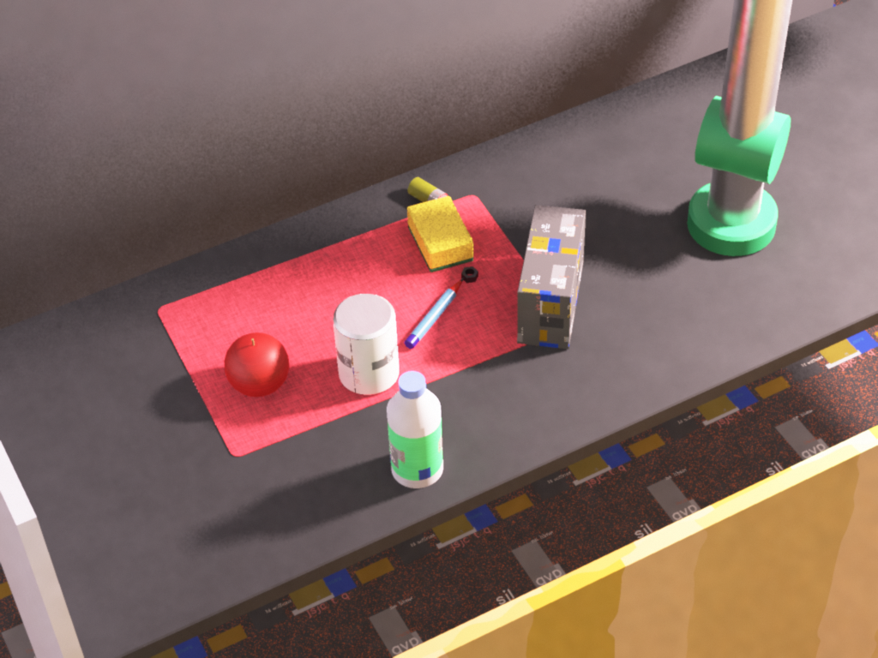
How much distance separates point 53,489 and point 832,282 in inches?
39.68

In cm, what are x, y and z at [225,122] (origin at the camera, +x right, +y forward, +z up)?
(-30.3, 249.8, 29.4)

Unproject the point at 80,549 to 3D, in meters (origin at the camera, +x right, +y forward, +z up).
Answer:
(-0.410, 2.011, -0.252)

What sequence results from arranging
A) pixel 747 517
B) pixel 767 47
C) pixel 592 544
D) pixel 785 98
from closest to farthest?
1. pixel 747 517
2. pixel 767 47
3. pixel 785 98
4. pixel 592 544

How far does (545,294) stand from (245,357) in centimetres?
36.9

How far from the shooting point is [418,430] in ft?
6.482

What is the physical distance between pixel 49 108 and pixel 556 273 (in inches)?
28.40

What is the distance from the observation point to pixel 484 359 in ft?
7.162

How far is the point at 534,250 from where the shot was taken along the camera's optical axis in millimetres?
2172

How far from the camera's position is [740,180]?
2219 millimetres

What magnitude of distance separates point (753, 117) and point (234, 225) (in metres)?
0.859

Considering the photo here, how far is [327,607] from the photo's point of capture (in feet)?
9.985

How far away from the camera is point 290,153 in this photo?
2601 millimetres

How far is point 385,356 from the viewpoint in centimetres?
210.5

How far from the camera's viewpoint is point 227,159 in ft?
8.359

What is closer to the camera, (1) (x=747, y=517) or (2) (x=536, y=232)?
(1) (x=747, y=517)

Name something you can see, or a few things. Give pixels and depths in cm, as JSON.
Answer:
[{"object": "sponge", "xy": [440, 234], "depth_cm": 227.8}, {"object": "bottle", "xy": [415, 433], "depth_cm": 197.8}]

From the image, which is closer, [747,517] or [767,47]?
[747,517]
